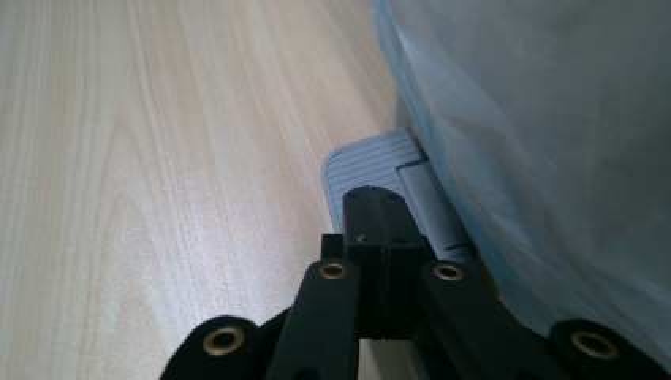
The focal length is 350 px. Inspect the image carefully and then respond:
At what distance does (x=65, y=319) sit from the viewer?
11.1 centimetres

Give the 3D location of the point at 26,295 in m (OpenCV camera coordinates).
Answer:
(-0.104, 0.036, 0.115)

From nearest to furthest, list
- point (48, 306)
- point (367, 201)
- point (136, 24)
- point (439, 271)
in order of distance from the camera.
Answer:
point (439, 271) → point (367, 201) → point (48, 306) → point (136, 24)

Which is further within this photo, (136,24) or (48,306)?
(136,24)

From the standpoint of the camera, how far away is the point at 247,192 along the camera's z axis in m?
0.135

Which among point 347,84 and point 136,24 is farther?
point 136,24

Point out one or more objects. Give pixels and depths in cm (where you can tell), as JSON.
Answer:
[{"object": "liner", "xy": [554, 143]}, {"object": "grey ribbed pedal", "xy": [367, 170], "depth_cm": 10.9}]

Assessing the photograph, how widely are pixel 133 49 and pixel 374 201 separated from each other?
16.6 centimetres

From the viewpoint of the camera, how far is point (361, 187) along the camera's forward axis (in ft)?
0.322

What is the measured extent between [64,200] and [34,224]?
1.2 cm

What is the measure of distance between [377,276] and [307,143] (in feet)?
0.280

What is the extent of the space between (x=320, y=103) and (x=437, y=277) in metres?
0.113

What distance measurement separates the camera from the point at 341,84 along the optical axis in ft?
0.545

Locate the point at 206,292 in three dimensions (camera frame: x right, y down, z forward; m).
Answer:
(-0.043, 0.034, 0.115)

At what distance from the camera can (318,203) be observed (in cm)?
13.2

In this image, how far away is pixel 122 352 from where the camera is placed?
0.348 ft

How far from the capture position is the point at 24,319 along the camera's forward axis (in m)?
0.111

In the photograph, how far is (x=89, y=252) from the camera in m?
0.123
